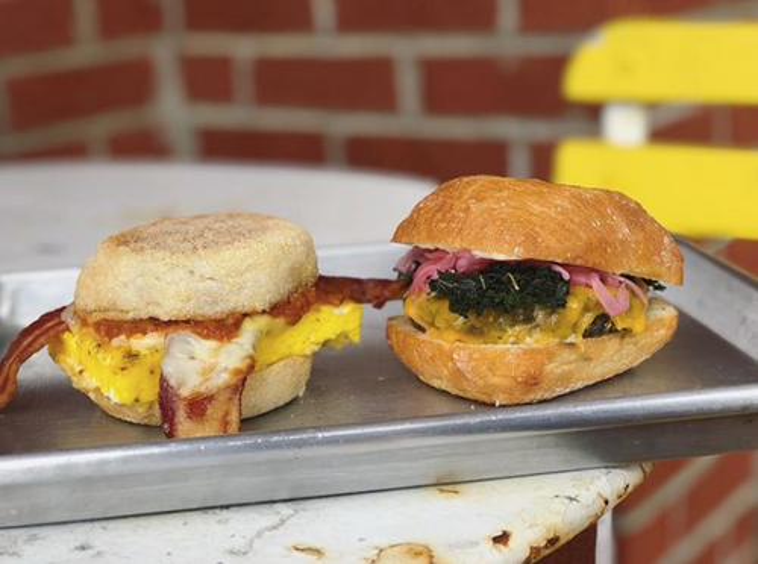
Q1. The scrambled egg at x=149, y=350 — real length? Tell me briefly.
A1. It measures roughly 11.0 cm.

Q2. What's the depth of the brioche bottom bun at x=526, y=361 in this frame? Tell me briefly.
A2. Estimated at 71.2 cm.

